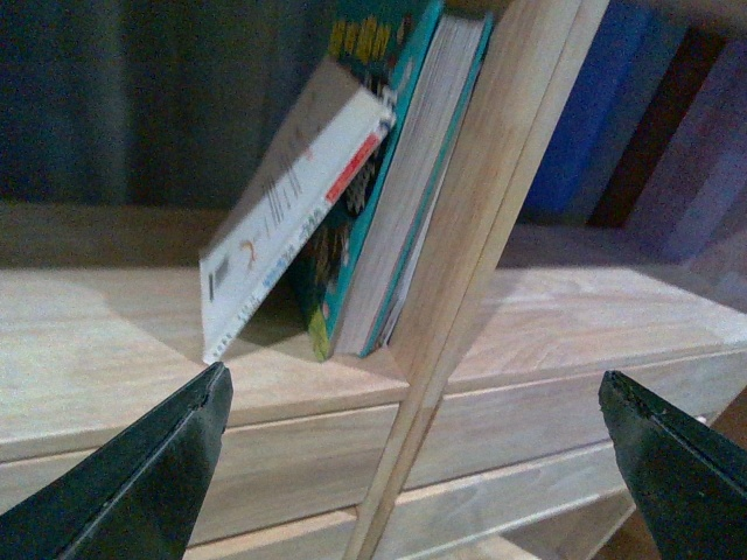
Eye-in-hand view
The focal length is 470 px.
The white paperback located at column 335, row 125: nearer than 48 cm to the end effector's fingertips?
yes
